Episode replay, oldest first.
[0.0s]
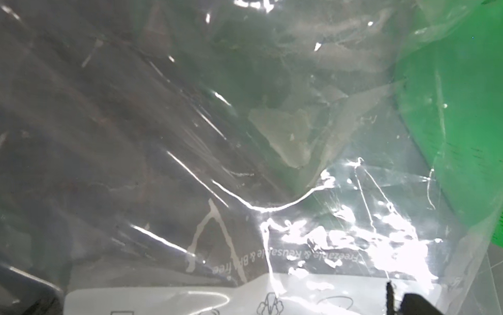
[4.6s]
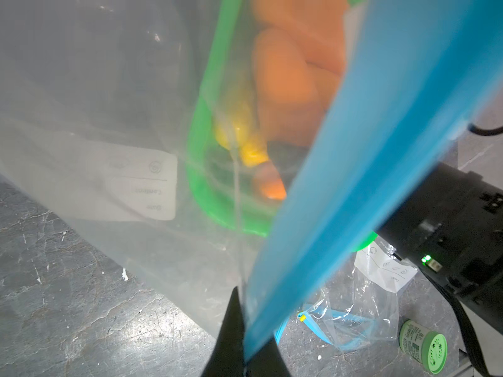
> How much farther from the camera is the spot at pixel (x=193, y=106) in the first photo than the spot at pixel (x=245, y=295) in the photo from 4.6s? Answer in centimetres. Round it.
3
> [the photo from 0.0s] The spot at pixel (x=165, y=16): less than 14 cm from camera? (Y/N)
Y
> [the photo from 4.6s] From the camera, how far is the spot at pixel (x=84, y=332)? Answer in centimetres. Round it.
22
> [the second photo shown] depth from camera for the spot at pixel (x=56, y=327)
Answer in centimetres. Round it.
21
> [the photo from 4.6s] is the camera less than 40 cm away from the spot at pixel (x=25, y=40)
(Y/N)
Y
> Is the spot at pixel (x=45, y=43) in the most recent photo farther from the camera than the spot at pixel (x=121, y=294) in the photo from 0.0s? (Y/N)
Y
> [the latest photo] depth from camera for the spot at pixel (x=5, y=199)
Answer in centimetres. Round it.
19
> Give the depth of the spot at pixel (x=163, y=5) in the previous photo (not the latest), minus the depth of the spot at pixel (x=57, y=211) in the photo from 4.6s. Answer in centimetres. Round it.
-11
